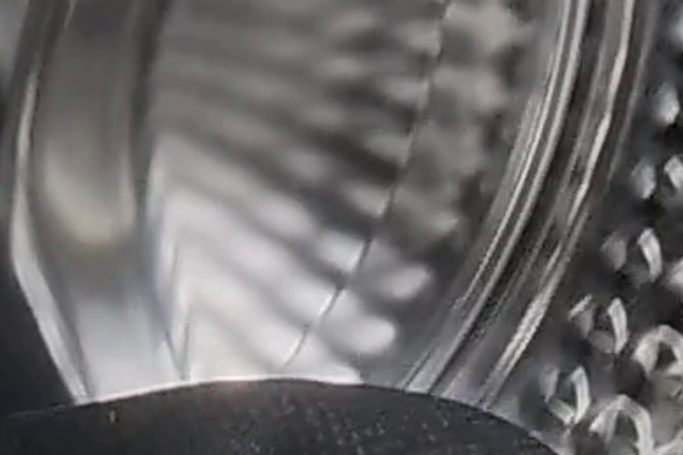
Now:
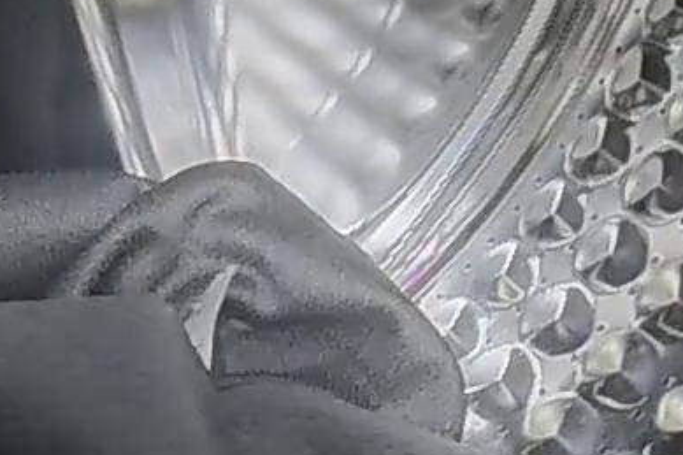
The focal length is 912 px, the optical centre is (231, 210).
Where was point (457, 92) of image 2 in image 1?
[423, 340]
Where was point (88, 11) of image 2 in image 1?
[60, 323]
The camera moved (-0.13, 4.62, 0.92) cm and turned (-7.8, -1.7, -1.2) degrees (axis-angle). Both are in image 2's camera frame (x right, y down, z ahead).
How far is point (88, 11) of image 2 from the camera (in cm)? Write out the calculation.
Same point in image 1: (60, 323)
Lens distortion: small
Corrected for the turn = (60, 323) rotated by (7.8, 1.7, 1.2) degrees = (88, 195)
Shift in y = 195 − 11 = 184 px
Pixels from centre = 195 − 210 = -15 px
Depth = (focal length × move down − pixels from centre × move ahead) / shift = (912 × 4.62 − (-15) × 0.92) / 184 = (4213.44 − (-13.8)) / 184 = 4227.24 / 184 = 23.0 cm
